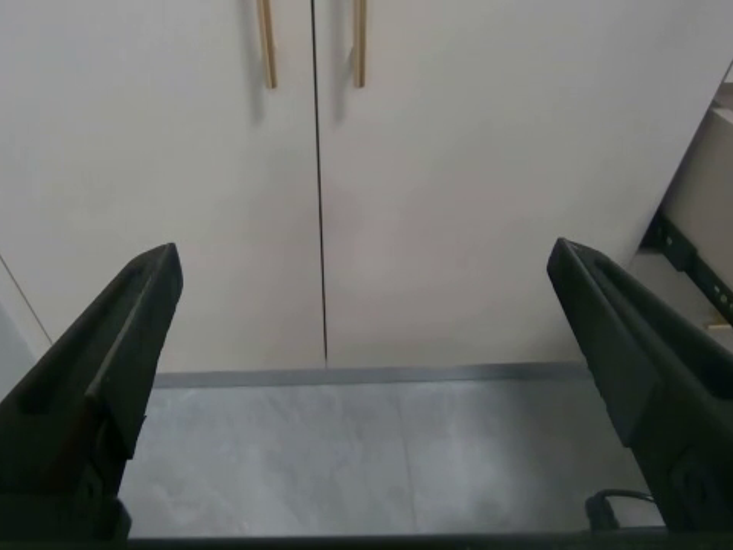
Of pixel 510,443 and pixel 17,173, the lower depth value goes to pixel 17,173.
The camera sees pixel 561,459 at a depth of 84.6 cm.
Along the camera's viewing axis, pixel 17,232 is 56.2 cm out.
Seen from the camera, pixel 495,176 lies at a depth of 59.5 cm.
The z-distance from the camera to pixel 69,23 is 42.8 cm.
The distance between the camera and pixel 326,306 comes out to 71.2 cm.
